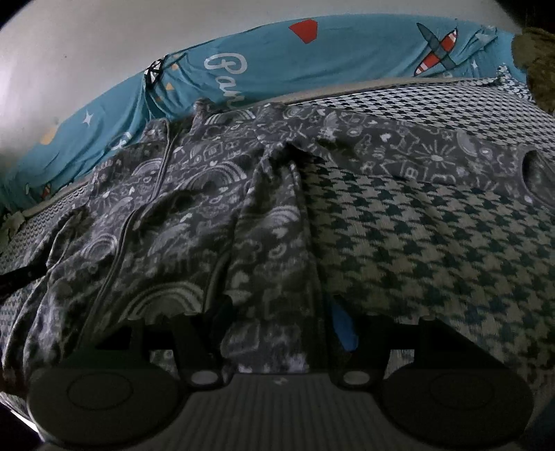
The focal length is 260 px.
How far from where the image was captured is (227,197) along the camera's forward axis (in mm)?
265

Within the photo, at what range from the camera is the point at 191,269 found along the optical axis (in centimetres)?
18.5

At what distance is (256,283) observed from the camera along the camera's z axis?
0.17 metres

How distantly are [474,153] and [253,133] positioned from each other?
28.7cm

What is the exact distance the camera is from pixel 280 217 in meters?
0.21

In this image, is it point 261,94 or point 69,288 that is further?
point 261,94

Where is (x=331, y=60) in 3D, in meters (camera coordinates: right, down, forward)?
(0.101, -0.356, 0.413)

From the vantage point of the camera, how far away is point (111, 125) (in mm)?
452

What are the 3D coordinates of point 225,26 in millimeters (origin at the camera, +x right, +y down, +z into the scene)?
(-122, -480, 422)

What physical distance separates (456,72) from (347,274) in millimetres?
596

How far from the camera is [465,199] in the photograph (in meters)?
0.19

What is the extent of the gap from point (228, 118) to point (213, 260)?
0.30 meters

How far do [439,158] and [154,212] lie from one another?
31.7 cm

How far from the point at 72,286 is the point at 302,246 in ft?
0.81

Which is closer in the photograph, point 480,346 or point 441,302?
point 480,346

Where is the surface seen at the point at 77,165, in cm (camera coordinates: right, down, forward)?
(-51.5, -19.0, 48.5)

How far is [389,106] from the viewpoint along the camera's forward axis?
342 millimetres

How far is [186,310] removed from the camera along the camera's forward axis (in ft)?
0.54

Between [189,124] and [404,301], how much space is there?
0.43 m

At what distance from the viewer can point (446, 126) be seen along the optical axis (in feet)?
0.90

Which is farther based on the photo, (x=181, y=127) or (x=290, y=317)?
(x=181, y=127)

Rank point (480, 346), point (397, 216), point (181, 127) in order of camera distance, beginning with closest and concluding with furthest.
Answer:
point (480, 346) < point (397, 216) < point (181, 127)

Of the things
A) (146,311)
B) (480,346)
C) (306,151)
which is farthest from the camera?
(306,151)
